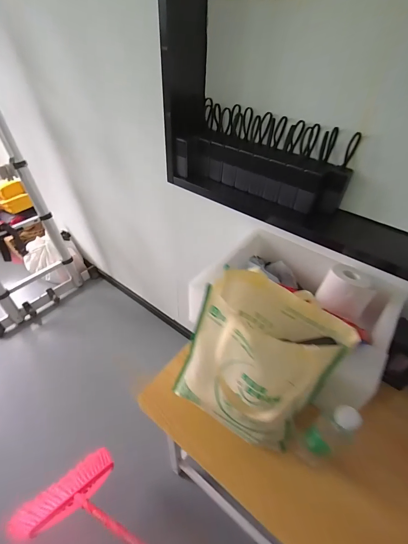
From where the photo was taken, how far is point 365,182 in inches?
30.30

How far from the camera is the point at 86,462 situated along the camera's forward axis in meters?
0.96

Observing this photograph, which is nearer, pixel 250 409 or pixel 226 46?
pixel 250 409

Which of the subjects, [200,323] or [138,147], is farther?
[138,147]

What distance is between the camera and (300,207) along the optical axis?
33.06 inches

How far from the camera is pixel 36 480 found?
5.160 ft

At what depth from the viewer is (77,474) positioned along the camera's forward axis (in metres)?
0.94

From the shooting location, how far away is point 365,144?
74.4 cm

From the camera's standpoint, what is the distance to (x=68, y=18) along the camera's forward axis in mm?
978

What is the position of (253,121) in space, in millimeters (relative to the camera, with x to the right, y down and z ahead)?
(155, -467, 873)

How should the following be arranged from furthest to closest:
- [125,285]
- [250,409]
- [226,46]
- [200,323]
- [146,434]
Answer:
[125,285] → [146,434] → [226,46] → [200,323] → [250,409]

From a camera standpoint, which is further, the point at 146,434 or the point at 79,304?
the point at 79,304

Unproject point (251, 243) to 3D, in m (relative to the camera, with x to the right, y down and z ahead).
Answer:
(0.143, -0.084, 0.845)

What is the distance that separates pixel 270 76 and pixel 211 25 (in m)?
0.24

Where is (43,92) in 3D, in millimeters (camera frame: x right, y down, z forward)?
(-664, -745, 1166)

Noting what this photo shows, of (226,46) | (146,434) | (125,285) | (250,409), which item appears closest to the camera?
(250,409)

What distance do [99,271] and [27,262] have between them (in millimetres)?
463

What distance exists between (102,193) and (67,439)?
147.2 centimetres

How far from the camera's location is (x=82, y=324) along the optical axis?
1.78 metres

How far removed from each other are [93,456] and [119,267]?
3.033 feet

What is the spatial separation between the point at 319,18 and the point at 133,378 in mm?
1979

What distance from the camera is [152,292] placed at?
1545 millimetres

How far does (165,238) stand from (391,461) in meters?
1.01
